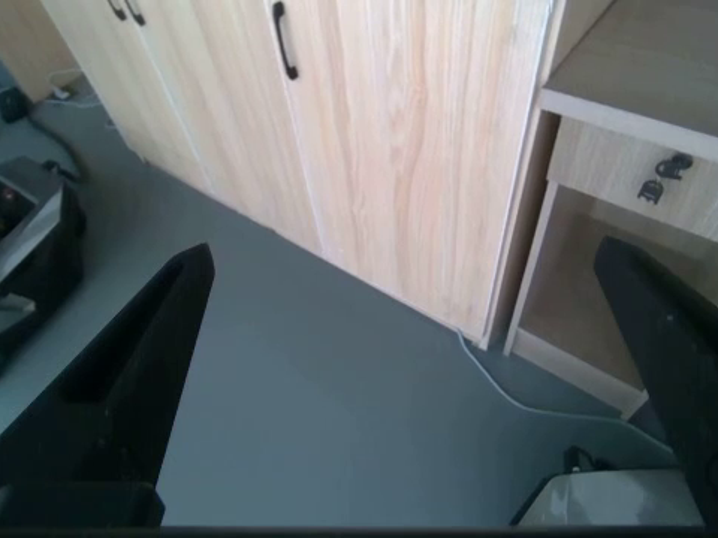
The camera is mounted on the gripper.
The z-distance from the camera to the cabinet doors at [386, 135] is 66.3 cm.
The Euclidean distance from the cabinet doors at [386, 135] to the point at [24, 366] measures 88.4 cm.
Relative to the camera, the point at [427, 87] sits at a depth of 57.3 cm.
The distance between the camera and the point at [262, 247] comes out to 119.2 cm.
